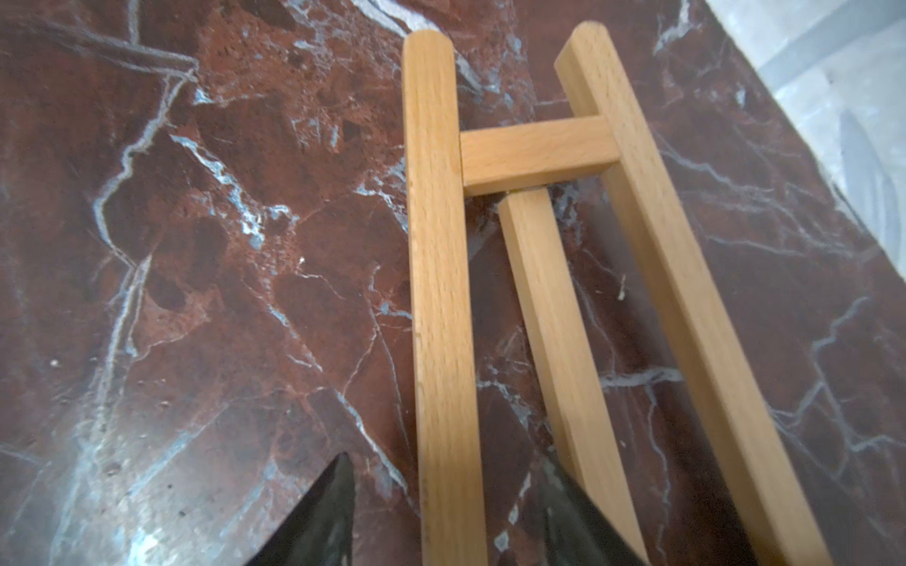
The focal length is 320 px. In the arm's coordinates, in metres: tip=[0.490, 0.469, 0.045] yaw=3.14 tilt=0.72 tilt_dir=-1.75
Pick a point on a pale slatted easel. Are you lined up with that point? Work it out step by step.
Pale slatted easel: at (457, 163)
Going straight down, the gripper lands at: (443, 465)
Offset right in the image: about 0.003 m
Offset up in the image: about 0.091 m
Image right, in the arm's axes = (cos(yaw), sin(yaw)) = (cos(3.14), sin(3.14)) = (-1.000, 0.002)
Image up, in the arm's axes = (-sin(yaw), cos(yaw)) = (-0.002, -1.000)
Move = offset right * image right + offset up * image up = 0.003 * (-1.000, 0.002) + 0.091 * (-0.002, -1.000) = (-0.003, -0.091) m
Target = tip + move = (0.490, 0.469) + (-0.003, -0.091) = (0.487, 0.378) m
Distance to move = sqrt((-0.003)^2 + (-0.091)^2) = 0.091 m
Lined up (within 0.02 m)? 0.091 >= 0.02, so no
